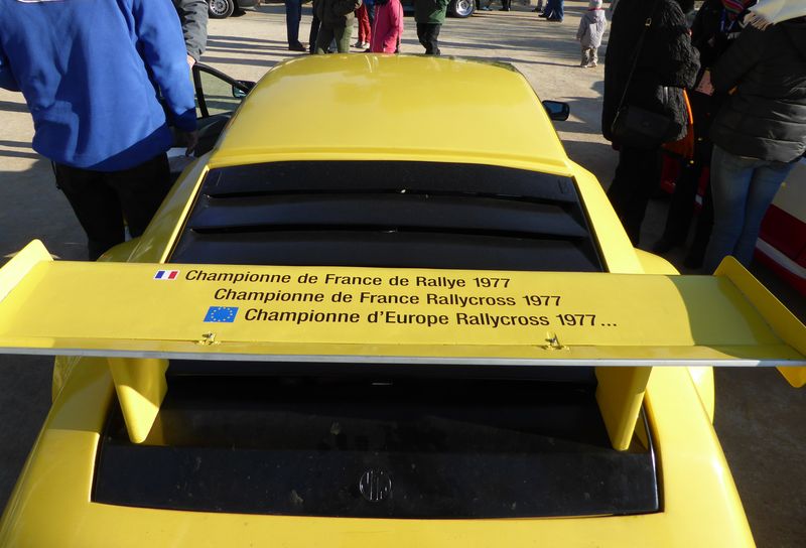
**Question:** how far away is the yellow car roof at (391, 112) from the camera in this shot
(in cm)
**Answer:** 221 centimeters

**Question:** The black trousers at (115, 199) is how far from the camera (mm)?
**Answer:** 2800 millimeters

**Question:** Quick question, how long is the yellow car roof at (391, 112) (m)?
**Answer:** 1.00 meters

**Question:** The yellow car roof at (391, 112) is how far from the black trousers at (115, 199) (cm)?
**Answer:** 129 centimeters

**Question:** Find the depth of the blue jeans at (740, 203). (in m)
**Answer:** 3.15 meters

